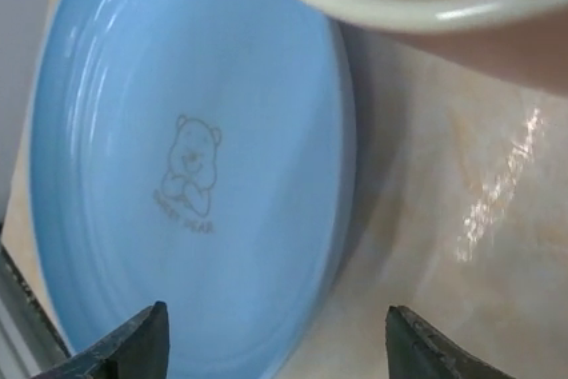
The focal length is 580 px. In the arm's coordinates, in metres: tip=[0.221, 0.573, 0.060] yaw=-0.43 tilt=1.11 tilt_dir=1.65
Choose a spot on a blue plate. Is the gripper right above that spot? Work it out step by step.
Blue plate: pixel (191, 139)
Where the gripper would land: (372, 309)
Gap right in the picture: about -0.084 m
Gap up in the picture: about 0.063 m
Picture right, in the arm's axes = (cos(yaw), sin(yaw)) = (cos(-0.43), sin(-0.43)) = (0.909, -0.417)
Picture up, in the arm's axes = (-sin(yaw), cos(yaw)) = (0.417, 0.909)
Move = gap right * picture right + gap up * picture up = -0.084 * (0.909, -0.417) + 0.063 * (0.417, 0.909) = (-0.050, 0.092) m
New position = tip + move = (0.221, 0.573) + (-0.050, 0.092) = (0.171, 0.665) m
Distance to move = sqrt((-0.050)^2 + 0.092^2) = 0.105 m
Lined up (within 0.02 m)? 0.105 >= 0.02, so no
